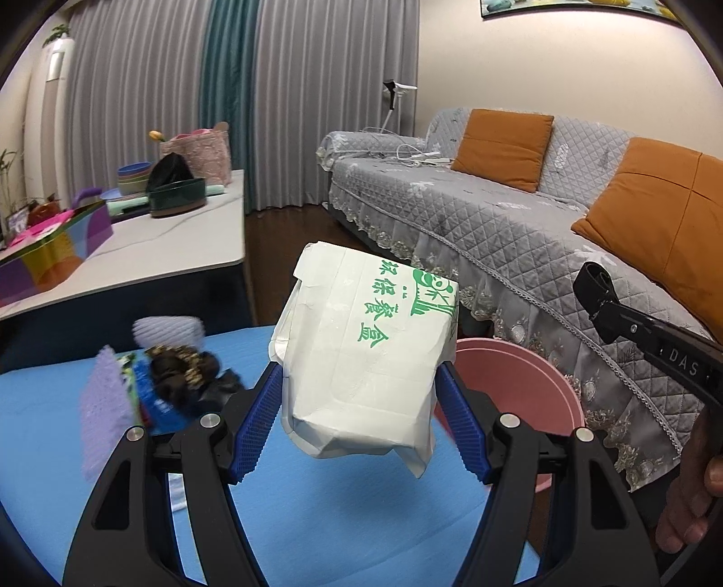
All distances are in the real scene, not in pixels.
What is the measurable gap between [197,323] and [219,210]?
1.067 ft

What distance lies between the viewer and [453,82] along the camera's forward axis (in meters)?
1.47

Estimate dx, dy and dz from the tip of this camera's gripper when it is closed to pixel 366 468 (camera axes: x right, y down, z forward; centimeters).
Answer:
(0.4, 10.7, 6.6)

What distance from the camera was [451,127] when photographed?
1468 millimetres

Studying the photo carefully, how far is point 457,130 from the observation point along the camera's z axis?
1.42 meters

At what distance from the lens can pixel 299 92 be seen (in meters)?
1.63

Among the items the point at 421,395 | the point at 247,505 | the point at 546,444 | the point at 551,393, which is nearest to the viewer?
the point at 546,444

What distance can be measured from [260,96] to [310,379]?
217.0 cm

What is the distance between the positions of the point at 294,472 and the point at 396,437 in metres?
0.15

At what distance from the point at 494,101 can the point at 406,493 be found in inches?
71.37

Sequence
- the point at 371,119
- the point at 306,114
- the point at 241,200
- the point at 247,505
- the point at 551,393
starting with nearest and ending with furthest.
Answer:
the point at 247,505 < the point at 551,393 < the point at 241,200 < the point at 306,114 < the point at 371,119

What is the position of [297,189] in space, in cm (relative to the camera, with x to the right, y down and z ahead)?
(-51.3, -82.7, 204.7)

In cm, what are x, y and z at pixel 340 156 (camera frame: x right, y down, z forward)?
(-12.5, -81.9, 149.7)

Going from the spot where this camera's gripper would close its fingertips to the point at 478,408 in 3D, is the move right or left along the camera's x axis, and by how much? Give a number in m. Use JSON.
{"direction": "right", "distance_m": 0.038}

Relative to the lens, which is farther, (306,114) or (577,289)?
(306,114)

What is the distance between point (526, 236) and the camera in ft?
1.64

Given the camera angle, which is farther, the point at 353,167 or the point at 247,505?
the point at 353,167

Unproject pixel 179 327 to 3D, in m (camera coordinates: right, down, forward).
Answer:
(-0.183, 0.033, 0.235)

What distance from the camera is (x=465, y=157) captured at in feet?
4.06

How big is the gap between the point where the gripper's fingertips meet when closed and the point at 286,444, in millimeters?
140

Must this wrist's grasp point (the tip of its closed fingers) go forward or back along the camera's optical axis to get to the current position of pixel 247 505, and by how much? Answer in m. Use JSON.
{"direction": "forward", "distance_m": 0.025}

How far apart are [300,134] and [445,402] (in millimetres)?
2178

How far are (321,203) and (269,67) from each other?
122.5 centimetres

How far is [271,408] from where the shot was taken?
0.09 metres

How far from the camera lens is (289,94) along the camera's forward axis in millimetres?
1617

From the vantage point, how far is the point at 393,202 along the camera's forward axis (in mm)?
961

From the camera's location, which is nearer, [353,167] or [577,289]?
[577,289]
